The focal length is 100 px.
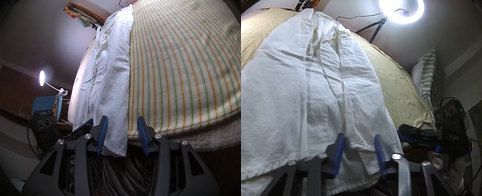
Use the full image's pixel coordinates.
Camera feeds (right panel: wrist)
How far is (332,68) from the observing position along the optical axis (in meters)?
0.186

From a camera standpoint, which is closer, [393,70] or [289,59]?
[289,59]

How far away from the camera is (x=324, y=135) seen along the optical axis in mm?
103

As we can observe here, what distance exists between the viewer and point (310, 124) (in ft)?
0.331

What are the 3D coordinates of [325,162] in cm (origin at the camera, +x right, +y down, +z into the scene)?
(-2.7, 4.9, 6.6)

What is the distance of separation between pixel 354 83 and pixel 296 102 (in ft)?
0.342

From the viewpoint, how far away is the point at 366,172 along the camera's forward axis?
0.107 metres

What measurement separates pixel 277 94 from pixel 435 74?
1.071 m

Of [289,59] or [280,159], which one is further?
[289,59]

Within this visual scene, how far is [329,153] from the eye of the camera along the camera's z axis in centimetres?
7.5

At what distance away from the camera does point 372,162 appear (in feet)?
0.377

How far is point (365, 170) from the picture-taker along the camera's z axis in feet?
0.354

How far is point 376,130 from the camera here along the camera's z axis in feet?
0.446

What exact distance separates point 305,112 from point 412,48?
0.912 metres

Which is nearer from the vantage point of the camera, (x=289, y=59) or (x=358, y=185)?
(x=358, y=185)

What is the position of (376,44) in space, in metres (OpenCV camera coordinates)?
(0.105, -0.385, 0.676)

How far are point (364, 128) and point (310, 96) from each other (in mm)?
81
